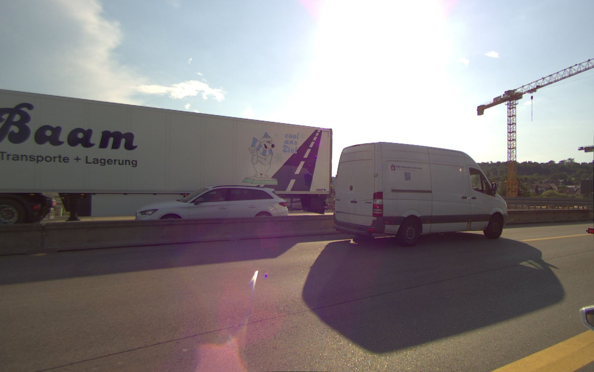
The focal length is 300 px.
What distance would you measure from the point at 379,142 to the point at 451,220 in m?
3.22

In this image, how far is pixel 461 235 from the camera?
9.51 m

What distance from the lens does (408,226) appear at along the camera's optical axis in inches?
310

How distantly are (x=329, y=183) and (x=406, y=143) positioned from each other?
7.49 feet

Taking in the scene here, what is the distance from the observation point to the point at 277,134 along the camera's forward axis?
12759mm

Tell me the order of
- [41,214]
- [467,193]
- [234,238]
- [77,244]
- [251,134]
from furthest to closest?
[251,134], [41,214], [467,193], [234,238], [77,244]

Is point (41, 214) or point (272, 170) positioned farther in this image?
point (272, 170)

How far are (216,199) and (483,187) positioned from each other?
7.87 meters

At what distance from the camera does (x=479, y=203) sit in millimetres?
9182

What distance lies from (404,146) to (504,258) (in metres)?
3.28

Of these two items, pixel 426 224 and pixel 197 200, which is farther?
pixel 197 200

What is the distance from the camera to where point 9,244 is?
609 centimetres

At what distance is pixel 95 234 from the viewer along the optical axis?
677 centimetres

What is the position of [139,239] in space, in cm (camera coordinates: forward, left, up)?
(713, 374, -114)

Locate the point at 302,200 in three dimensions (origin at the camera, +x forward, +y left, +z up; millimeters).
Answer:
(10289, -104, -380)

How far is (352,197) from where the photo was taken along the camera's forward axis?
7244mm

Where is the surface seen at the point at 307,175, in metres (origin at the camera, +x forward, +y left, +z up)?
(13.46, -0.35, 0.55)

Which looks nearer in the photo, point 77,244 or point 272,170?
point 77,244

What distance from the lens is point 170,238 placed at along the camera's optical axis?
742 centimetres

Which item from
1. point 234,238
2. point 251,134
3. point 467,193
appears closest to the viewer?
point 234,238

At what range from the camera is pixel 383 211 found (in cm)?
745

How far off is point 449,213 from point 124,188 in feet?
33.8

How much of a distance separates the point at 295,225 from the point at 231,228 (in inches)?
74.5
